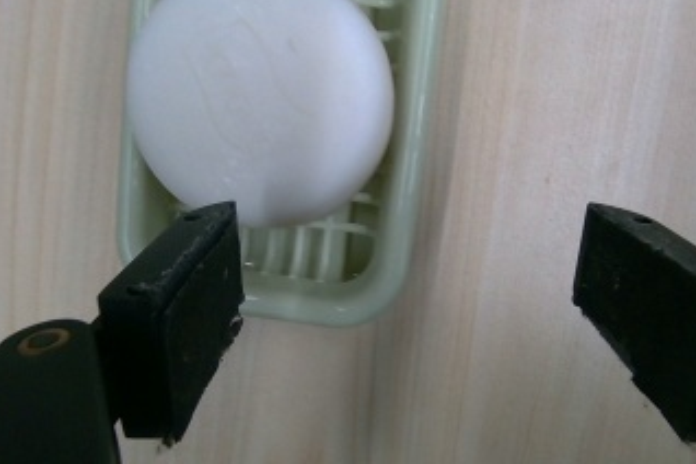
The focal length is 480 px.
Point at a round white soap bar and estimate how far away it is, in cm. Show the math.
Position in the image: (259, 86)
Opposite edges: (128, 93), (392, 93)
Size in pixels = 392 - 128 = 264 px
Real size ~ 6.3 cm
Distance = focal length * real size / size in pixels = 480 * 6.3 / 264 = 11.5 cm
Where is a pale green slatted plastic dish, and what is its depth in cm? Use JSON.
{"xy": [327, 268], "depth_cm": 14.6}
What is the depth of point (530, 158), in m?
0.159
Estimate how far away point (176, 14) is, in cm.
10.9
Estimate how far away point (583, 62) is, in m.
0.155
